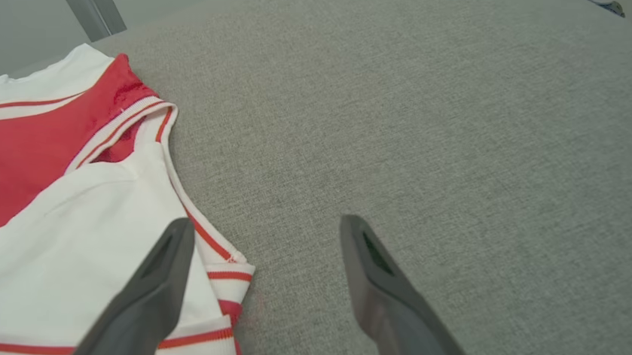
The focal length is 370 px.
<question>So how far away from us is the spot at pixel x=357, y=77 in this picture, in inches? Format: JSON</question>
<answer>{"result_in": 9.9}</answer>
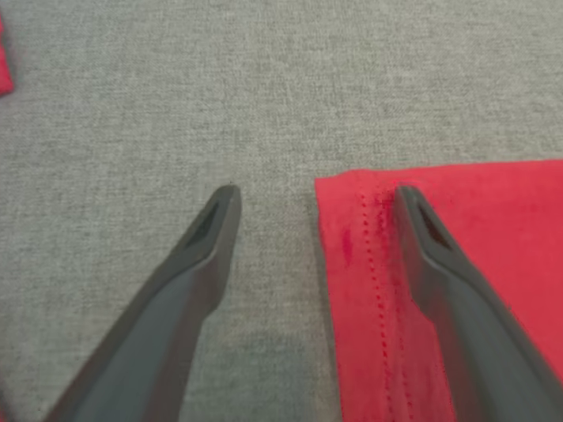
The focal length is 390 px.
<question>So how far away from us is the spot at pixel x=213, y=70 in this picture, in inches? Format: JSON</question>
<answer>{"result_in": 5.5}</answer>
